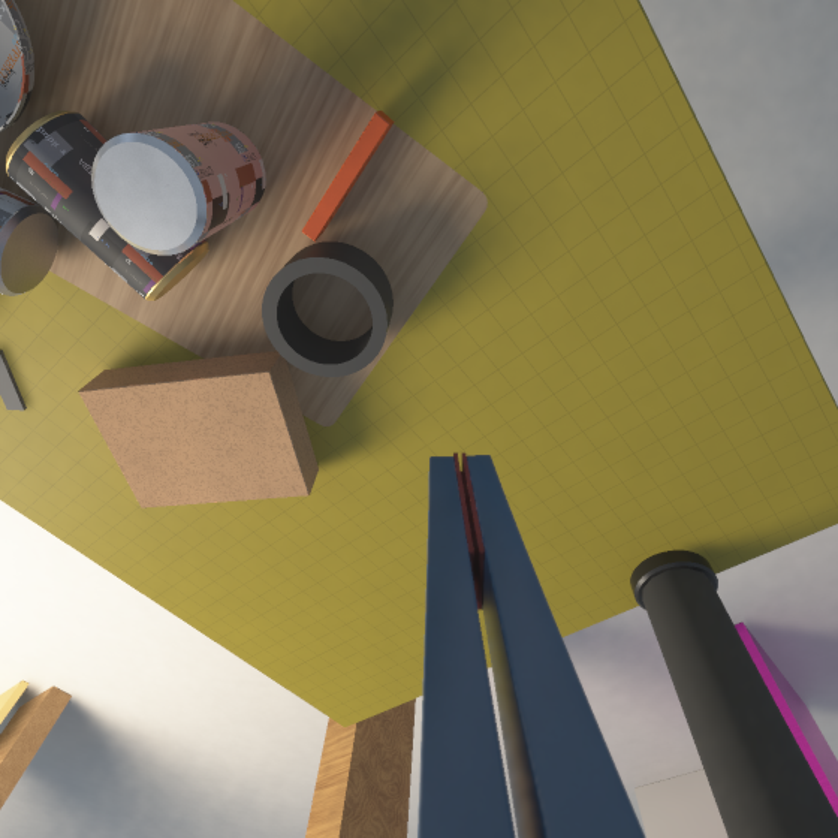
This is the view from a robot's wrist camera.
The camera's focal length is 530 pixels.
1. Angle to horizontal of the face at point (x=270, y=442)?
approximately 0°
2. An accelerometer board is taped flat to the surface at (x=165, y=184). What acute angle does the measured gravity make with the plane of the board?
approximately 90°
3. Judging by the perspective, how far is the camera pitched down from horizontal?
approximately 58°
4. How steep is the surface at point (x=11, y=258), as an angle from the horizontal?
approximately 90°
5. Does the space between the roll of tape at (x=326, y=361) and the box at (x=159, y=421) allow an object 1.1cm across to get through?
yes
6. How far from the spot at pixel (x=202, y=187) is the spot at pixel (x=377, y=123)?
approximately 12.8cm
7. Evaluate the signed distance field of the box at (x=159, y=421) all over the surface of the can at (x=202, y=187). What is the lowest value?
approximately 11.8cm
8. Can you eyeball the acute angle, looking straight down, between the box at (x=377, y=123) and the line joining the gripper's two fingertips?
approximately 51°
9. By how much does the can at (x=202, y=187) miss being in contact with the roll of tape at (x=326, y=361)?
approximately 4.5cm
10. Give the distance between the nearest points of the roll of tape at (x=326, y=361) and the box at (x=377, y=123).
approximately 0.7cm
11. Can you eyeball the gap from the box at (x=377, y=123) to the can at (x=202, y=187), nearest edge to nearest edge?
approximately 4.0cm
